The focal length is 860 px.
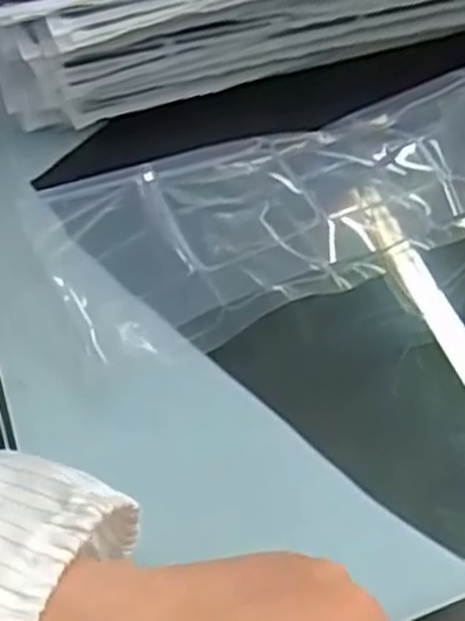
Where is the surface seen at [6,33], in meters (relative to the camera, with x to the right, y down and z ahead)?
(-0.097, -0.117, 0.383)

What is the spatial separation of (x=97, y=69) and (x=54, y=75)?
0.80 inches

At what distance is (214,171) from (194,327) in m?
0.076

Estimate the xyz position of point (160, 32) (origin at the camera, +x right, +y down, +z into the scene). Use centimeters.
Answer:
(-3.2, -12.4, 40.1)

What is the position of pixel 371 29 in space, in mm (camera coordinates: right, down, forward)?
(68, -136, 436)

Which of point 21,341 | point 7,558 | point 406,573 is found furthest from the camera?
point 21,341

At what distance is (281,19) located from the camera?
417 millimetres

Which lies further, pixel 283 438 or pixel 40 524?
pixel 283 438

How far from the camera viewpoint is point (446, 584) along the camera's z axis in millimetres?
281

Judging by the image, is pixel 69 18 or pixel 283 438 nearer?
pixel 283 438

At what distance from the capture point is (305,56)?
17.30 inches

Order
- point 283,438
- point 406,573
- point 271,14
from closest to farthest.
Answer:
point 406,573 → point 283,438 → point 271,14

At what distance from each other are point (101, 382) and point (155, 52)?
160 mm

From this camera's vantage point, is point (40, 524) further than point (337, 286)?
No

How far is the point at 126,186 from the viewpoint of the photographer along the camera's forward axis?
37.6cm

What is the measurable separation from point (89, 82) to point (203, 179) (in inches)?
2.92

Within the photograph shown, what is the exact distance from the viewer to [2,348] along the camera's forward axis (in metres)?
0.359

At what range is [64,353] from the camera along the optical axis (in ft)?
1.170

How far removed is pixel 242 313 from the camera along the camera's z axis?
35.2 cm

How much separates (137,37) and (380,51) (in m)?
0.129

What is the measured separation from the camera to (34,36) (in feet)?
1.274

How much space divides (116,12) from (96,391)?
0.166 meters

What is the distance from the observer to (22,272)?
371mm
